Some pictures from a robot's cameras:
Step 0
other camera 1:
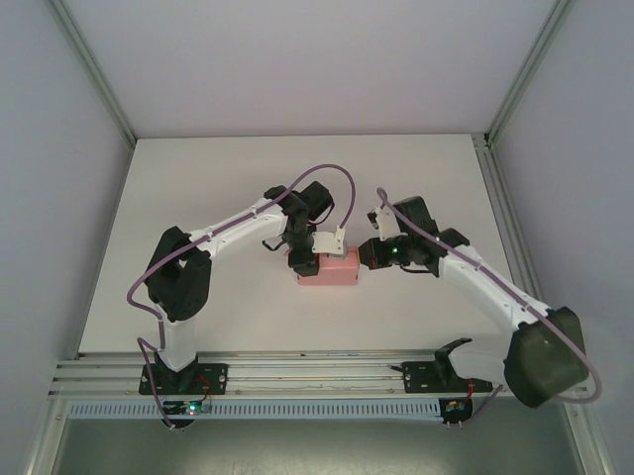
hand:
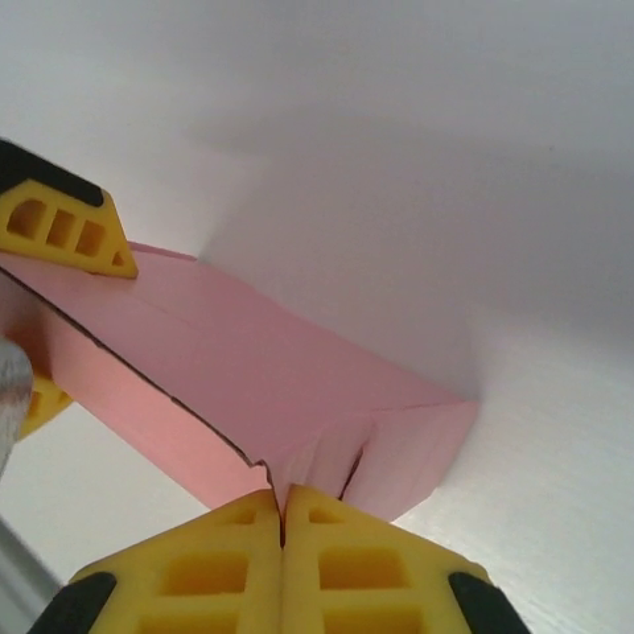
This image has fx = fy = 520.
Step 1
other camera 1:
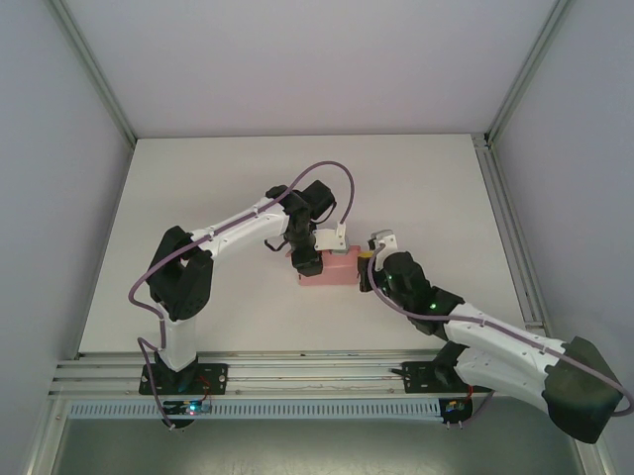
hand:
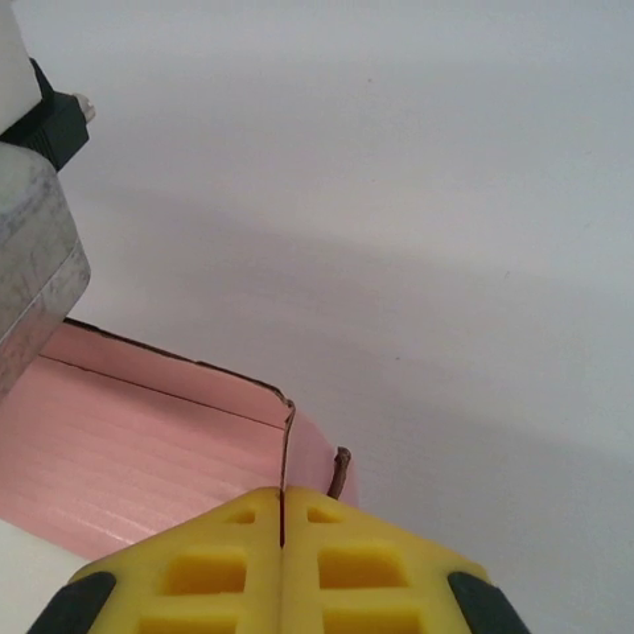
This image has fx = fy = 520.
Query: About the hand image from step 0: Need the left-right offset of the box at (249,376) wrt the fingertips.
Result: 0.8 centimeters left
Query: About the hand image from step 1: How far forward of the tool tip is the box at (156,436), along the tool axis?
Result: About 3.1 centimeters
